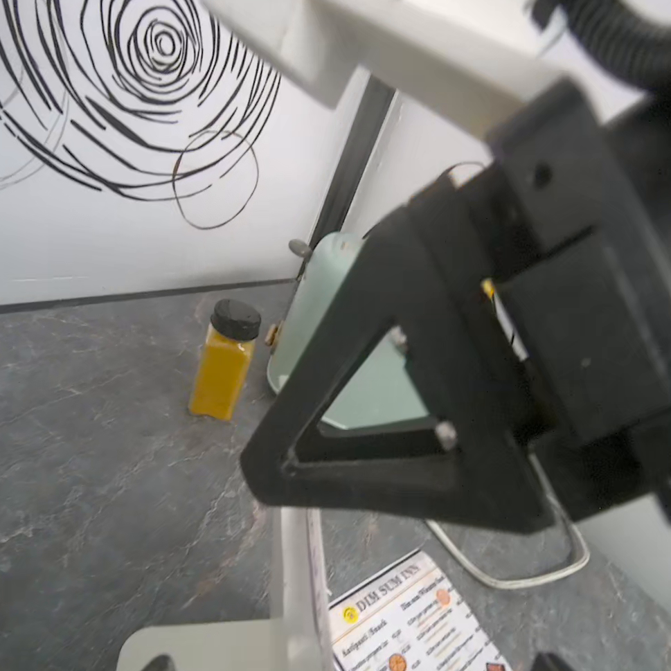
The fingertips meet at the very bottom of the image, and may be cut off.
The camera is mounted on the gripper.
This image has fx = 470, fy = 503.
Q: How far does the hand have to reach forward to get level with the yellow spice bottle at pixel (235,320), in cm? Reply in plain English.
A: The yellow spice bottle: 32.6 cm.
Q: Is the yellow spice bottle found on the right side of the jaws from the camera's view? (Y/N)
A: N
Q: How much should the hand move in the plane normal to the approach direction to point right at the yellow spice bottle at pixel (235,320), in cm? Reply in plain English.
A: It's 10.2 cm left and 3.5 cm down in the gripper's frame.
